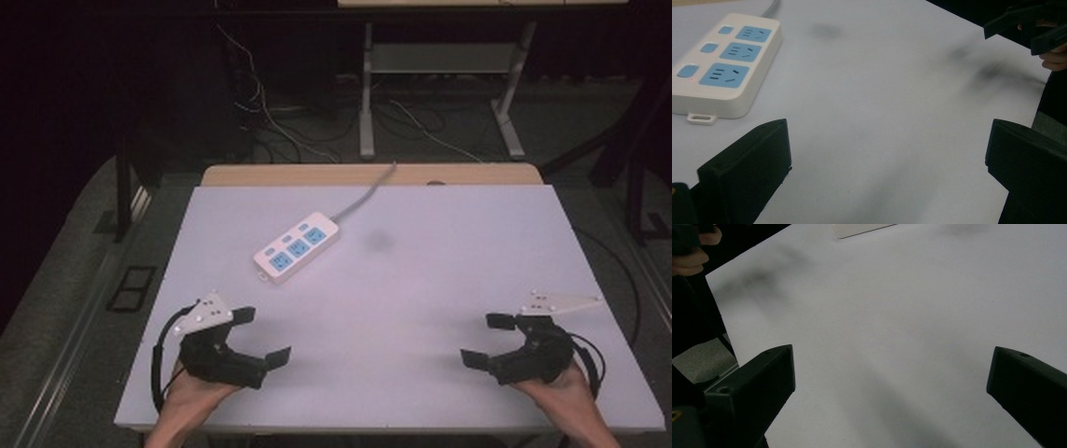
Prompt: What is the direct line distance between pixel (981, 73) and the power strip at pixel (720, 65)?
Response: 0.392 m.

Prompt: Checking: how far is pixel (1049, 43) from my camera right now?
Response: 0.245 m.

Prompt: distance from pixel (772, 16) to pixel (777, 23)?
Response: 0.087 m.

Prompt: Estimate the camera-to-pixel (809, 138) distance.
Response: 0.207 m.

